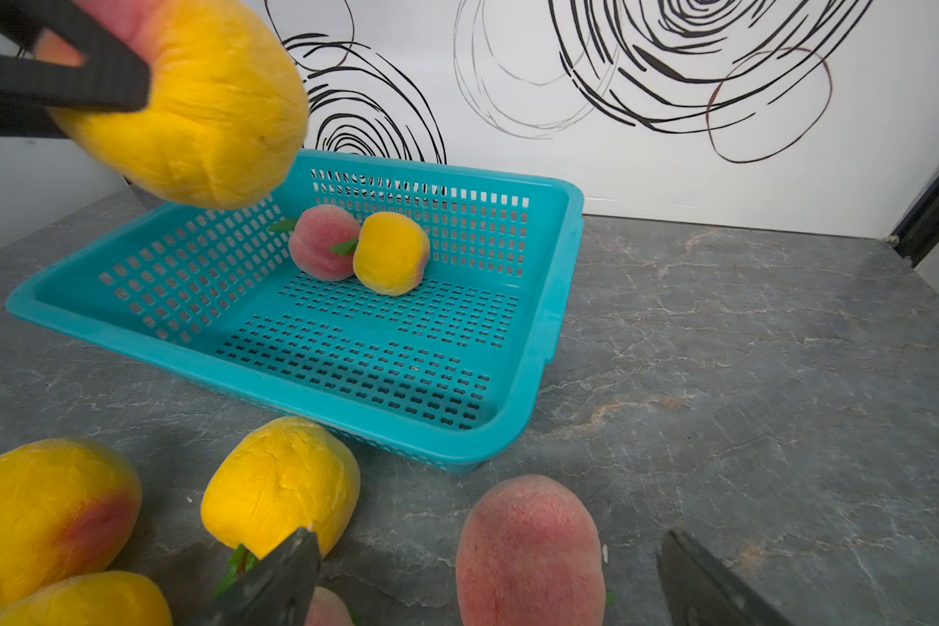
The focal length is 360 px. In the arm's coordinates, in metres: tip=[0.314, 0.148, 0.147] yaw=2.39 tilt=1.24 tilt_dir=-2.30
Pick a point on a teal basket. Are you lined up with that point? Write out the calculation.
Teal basket: at (416, 371)
Where the gripper would land, going straight down: (513, 577)
Error right in the picture ≈ -0.078 m
Error up in the picture ≈ 0.148 m
Picture right, in the arm's axes = (cos(yaw), sin(yaw)) = (cos(2.39), sin(2.39)) = (-0.731, 0.683)
Picture up, in the arm's axes = (-sin(yaw), cos(yaw)) = (-0.683, -0.731)
Move = error right × picture right + error up × picture up = -0.078 × (-0.731, 0.683) + 0.148 × (-0.683, -0.731) = (-0.044, -0.161) m
New position = tip + move = (0.314, 0.148) + (-0.044, -0.161) = (0.270, -0.013) m
Length of the move = √((-0.044)² + (-0.161)²) = 0.167 m
Lined up (within 0.02 m)? 0.167 ≥ 0.02, so no
